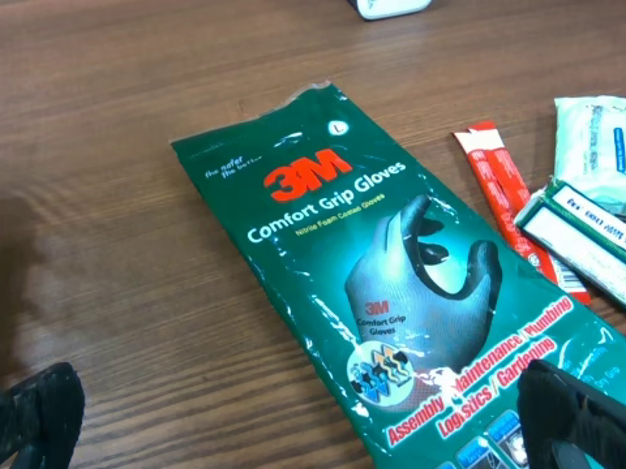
<question>quick q: point (103, 447) under 320 millimeters from the cam?</question>
<answer>yep</answer>
<question>I'm trying to figure out if point (322, 93) or point (108, 280) is closer to the camera. Which?</question>
<answer>point (108, 280)</answer>
<question>closest to cam between point (407, 265) and point (444, 378)?</question>
<answer>point (444, 378)</answer>
<question>does the camera sit more than 100 millimeters from point (455, 360)</question>
<answer>yep</answer>
<question>100 millimeters — is point (618, 150) closer than that to the camera?</question>
<answer>nope</answer>
<question>Work out how far point (444, 378) is from point (407, 265). In millimeters, please.</question>
<answer>65</answer>
<question>What distance separates point (108, 280) from point (618, 150) in millimeters?</question>
<answer>327</answer>
